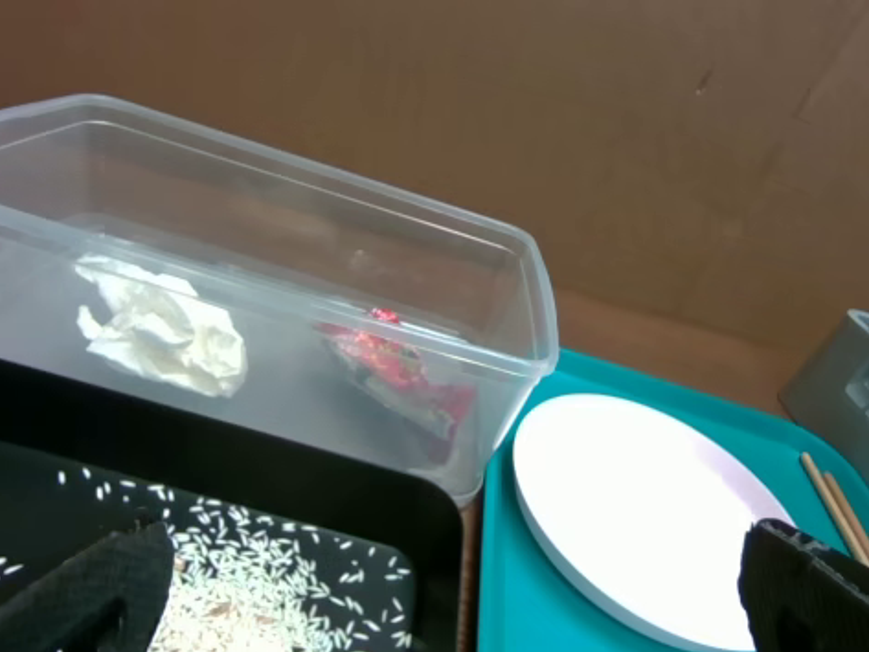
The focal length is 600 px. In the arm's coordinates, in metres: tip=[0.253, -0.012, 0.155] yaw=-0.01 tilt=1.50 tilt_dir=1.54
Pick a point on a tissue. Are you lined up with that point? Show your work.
Tissue: at (162, 329)
Going straight down, the gripper lands: below the image
Gap right in the image ≈ -0.109 m
Gap up in the image ≈ 0.170 m
Image right, in the arm's axes = (cos(yaw), sin(yaw)) = (cos(-0.01), sin(-0.01)) = (1.000, -0.010)
Image up, in the arm's axes = (-sin(yaw), cos(yaw)) = (0.010, 1.000)
Move = gap right × image right + gap up × image up = -0.109 × (1.000, -0.010) + 0.170 × (0.010, 1.000) = (-0.107, 0.171) m
Target = tip + move = (0.253, -0.012) + (-0.107, 0.171) = (0.146, 0.159) m
Distance to move = √((-0.107)² + 0.171²) = 0.202 m
Lined up (within 0.02 m)? 0.202 ≥ 0.02, so no
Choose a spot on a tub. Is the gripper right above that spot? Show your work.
Tub: at (495, 276)
Going straight down, the gripper lands: below the image
Gap right in the image ≈ 0.059 m
Gap up in the image ≈ 0.331 m
Image right, in the arm's axes = (cos(yaw), sin(yaw)) = (cos(-0.01), sin(-0.01)) = (1.000, -0.010)
Image up, in the arm's axes = (-sin(yaw), cos(yaw)) = (0.010, 1.000)
Move = gap right × image right + gap up × image up = 0.059 × (1.000, -0.010) + 0.331 × (0.010, 1.000) = (0.062, 0.330) m
Target = tip + move = (0.253, -0.012) + (0.062, 0.330) = (0.315, 0.318) m
Distance to move = √(0.062² + 0.330²) = 0.336 m
Lined up (within 0.02 m)? 0.336 ≥ 0.02, so no
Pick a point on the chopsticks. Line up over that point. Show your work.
Chopsticks: at (835, 515)
Going straight down, the gripper lands: below the image
Gap right in the image ≈ 0.339 m
Gap up in the image ≈ 0.238 m
Image right, in the arm's axes = (cos(yaw), sin(yaw)) = (cos(-0.01), sin(-0.01)) = (1.000, -0.010)
Image up, in the arm's axes = (-sin(yaw), cos(yaw)) = (0.010, 1.000)
Move = gap right × image right + gap up × image up = 0.339 × (1.000, -0.010) + 0.238 × (0.010, 1.000) = (0.341, 0.235) m
Target = tip + move = (0.253, -0.012) + (0.341, 0.235) = (0.594, 0.223) m
Distance to move = √(0.341² + 0.235²) = 0.414 m
Already lined up (within 0.02 m)? 0.414 ≥ 0.02, so no
